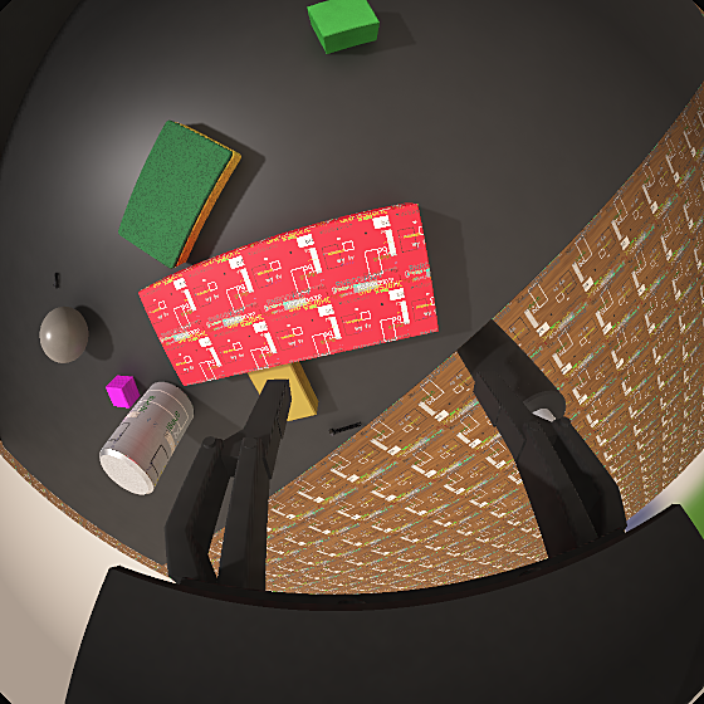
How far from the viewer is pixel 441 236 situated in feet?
0.79

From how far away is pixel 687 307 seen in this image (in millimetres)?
978

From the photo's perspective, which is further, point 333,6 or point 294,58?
point 294,58

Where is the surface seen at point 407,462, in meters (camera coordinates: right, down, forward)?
(0.274, 0.539, 1.412)

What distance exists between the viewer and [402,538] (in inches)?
71.87

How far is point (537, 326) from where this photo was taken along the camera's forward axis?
41.80 inches

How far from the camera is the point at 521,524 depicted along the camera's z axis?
185.3cm

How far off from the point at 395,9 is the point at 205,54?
16.8 centimetres

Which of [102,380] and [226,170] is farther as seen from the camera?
[102,380]

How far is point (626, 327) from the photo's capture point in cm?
105.3

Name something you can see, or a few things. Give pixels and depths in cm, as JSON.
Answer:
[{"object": "sponge", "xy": [176, 192], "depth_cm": 19.4}, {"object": "block", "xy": [299, 387], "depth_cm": 28.4}, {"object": "cube", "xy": [122, 391], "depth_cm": 28.7}, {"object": "box", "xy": [297, 296], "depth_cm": 22.0}, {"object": "bolt", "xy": [343, 429], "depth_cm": 33.5}, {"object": "can", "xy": [147, 438], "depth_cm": 24.1}]

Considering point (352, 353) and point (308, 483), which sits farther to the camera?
point (308, 483)

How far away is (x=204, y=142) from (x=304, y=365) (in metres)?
0.22

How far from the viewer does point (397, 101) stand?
0.18 m

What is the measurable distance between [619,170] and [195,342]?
0.46 meters

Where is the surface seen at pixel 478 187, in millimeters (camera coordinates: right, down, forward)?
(107, -139, 218)

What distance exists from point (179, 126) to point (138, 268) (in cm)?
14.7

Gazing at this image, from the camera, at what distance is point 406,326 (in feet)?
0.76
